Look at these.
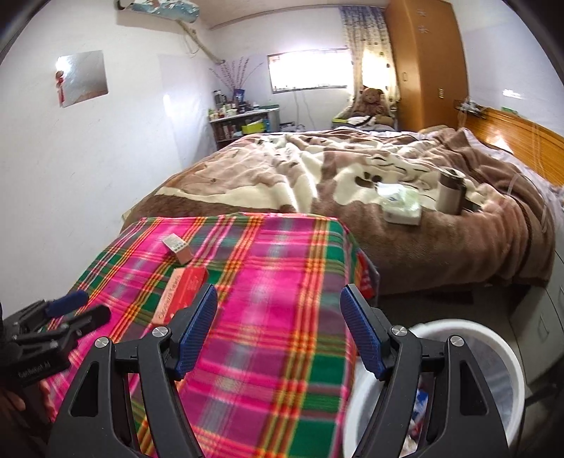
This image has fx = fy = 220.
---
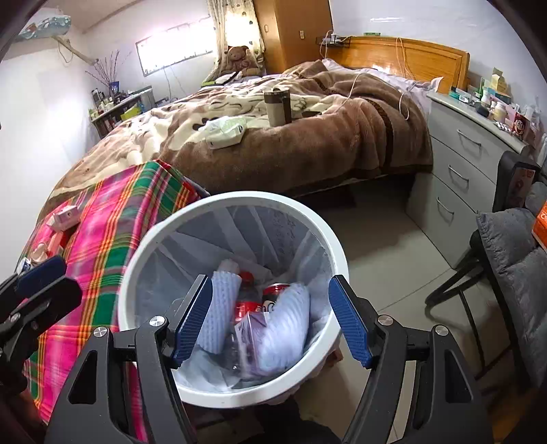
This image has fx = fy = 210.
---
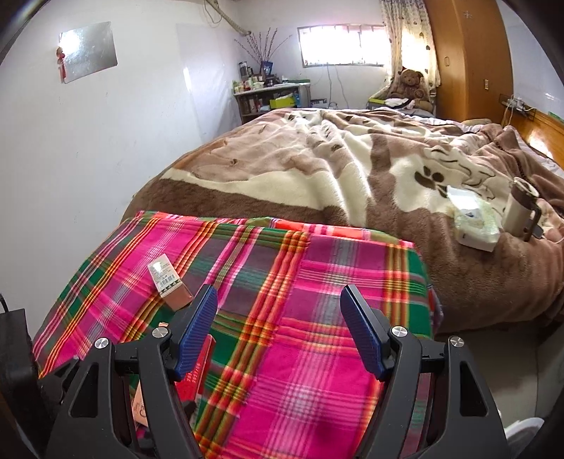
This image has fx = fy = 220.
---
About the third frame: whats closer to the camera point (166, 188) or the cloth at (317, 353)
Pretty sure it's the cloth at (317, 353).
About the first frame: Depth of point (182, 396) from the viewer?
Its depth is about 6.7 in.
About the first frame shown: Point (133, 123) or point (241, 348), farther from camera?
Point (133, 123) is the farther one.
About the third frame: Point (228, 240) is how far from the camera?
Looks like 11.7 in.
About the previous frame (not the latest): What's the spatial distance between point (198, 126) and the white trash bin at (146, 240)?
That's roughly 24.3 in.
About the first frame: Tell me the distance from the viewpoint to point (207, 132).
Its depth is about 84.3 in.
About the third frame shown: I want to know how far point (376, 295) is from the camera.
7.8 in, roughly.
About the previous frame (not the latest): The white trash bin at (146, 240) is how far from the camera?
Close to 9.2 in.
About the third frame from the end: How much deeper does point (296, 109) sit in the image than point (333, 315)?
81.4 in farther.
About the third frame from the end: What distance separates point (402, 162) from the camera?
About 25.9 in from the camera.
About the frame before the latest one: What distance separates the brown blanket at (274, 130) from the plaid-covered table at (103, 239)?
I'd say 19.7 in.
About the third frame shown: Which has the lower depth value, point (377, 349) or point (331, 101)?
Point (377, 349) is closest.
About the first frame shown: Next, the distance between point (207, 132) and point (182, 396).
I'd say 96.7 in.
